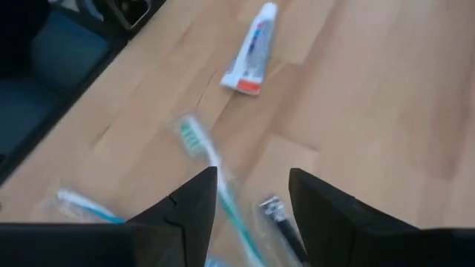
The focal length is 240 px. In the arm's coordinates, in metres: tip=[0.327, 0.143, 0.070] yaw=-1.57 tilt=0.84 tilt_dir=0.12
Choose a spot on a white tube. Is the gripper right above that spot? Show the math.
White tube: at (249, 50)
Where the gripper would land: (263, 206)
Offset right in the picture ≈ -0.006 m
Offset up in the picture ≈ 0.144 m
Picture right, in the arm's axes = (cos(yaw), sin(yaw)) = (cos(-1.57), sin(-1.57)) = (0.001, -1.000)
Picture up, in the arm's axes = (-sin(yaw), cos(yaw)) = (1.000, 0.001)
Move = offset right × picture right + offset up × picture up = -0.006 × (0.001, -1.000) + 0.144 × (1.000, 0.001) = (0.144, 0.006) m
Goal = tip + move = (0.327, 0.143) + (0.144, 0.006) = (0.471, 0.149) m
Length of the move = √(0.144² + 0.006²) = 0.144 m
Lined up (within 0.02 m)? 0.144 ≥ 0.02, so no
